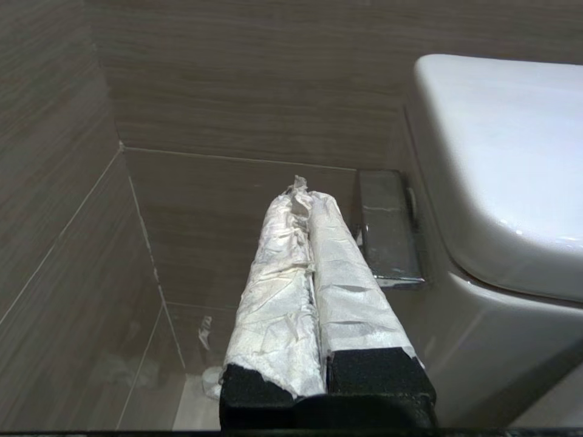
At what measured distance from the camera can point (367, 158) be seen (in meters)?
0.463

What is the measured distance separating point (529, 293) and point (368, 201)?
8.8 centimetres

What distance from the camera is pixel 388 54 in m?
0.373

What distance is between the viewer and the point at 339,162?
1.534ft

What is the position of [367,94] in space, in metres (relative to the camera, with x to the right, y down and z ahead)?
(0.076, -0.125, 0.405)

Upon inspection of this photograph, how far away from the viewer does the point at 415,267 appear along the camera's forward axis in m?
0.192

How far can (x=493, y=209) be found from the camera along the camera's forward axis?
0.162m

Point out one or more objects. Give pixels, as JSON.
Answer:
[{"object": "tank", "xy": [532, 170]}]

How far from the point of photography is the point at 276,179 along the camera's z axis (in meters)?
0.486

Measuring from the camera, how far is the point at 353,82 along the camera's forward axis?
1.297ft

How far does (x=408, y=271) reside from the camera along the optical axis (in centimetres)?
19.0

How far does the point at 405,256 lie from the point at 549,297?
60 mm

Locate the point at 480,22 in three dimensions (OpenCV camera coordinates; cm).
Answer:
(16.2, -16.9, 35.0)
